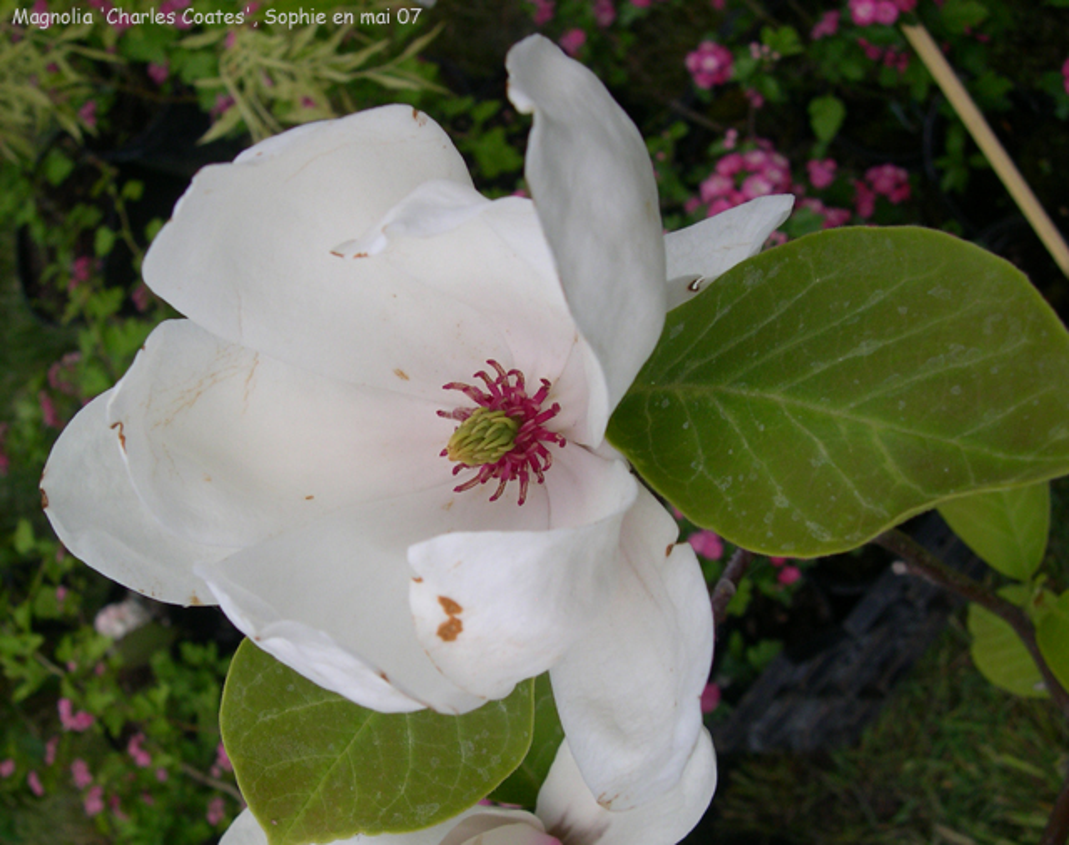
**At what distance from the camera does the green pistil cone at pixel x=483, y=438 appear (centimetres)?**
Looks like 24.6 cm.

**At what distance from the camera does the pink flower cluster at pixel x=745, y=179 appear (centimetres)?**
Looks like 47.2 cm.

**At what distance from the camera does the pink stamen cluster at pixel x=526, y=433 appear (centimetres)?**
Looks like 25.5 cm.

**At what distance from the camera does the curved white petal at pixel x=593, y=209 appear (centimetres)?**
Looks like 18.5 cm.

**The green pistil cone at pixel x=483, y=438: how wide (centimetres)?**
Approximately 1.1 cm.

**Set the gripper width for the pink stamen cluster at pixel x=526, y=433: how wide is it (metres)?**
About 0.026 m across.

